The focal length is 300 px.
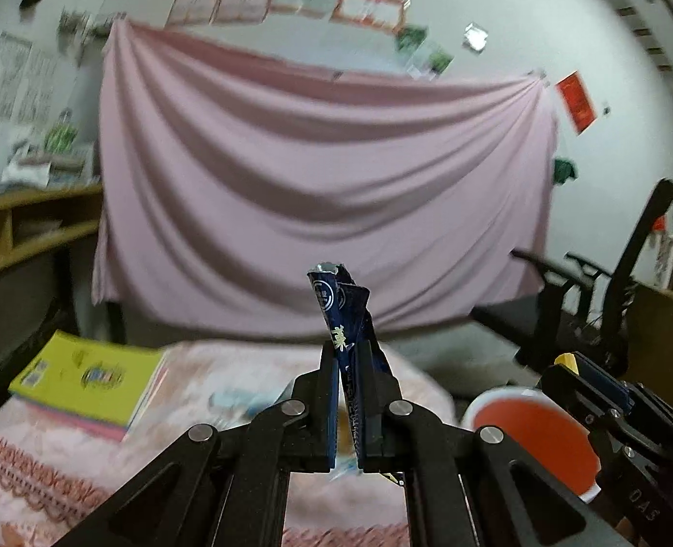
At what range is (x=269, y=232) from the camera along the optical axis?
966 mm

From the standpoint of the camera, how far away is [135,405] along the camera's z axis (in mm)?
241

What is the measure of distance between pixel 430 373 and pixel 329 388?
1394 mm

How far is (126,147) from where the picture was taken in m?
0.750

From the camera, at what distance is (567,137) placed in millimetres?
1125

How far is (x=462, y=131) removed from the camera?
3.302ft

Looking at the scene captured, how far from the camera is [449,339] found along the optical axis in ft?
4.366

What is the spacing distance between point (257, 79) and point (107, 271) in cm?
83.3

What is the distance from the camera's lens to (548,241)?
1237mm

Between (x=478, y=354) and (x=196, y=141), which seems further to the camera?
(x=478, y=354)

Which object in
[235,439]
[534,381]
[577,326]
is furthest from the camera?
[534,381]

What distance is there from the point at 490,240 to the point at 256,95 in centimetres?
105.7

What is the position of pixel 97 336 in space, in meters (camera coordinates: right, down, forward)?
(-1.070, 0.279, 0.992)

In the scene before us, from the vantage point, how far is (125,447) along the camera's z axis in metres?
0.194

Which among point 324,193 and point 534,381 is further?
point 534,381

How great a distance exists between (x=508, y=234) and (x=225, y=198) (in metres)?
1.156

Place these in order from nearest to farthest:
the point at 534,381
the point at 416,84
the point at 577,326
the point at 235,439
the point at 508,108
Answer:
the point at 235,439
the point at 577,326
the point at 416,84
the point at 508,108
the point at 534,381

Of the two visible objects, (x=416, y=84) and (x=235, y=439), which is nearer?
(x=235, y=439)

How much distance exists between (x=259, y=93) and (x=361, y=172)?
44.4 cm

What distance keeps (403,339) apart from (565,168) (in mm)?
1122

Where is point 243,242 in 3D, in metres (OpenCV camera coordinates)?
(-0.304, -0.101, 0.937)

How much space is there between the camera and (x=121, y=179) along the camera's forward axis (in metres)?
0.765

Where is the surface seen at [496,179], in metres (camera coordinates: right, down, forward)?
(0.666, -0.395, 1.070)
